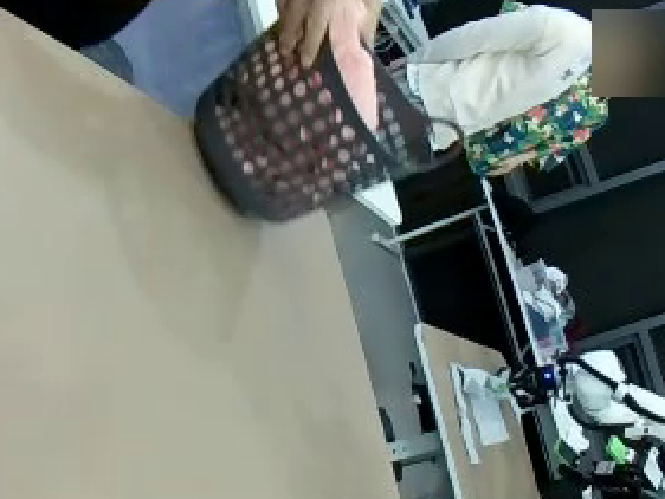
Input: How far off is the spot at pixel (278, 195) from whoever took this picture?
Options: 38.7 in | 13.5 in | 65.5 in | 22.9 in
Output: 38.7 in
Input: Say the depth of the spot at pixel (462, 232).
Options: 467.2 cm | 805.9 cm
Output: 467.2 cm
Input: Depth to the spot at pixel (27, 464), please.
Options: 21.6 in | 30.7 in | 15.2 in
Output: 21.6 in
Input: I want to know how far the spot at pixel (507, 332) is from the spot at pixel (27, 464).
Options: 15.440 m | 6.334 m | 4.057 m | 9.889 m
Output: 4.057 m
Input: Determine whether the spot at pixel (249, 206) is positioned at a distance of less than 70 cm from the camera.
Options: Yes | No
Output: No
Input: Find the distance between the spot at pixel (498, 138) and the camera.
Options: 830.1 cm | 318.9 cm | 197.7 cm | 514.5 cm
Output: 318.9 cm
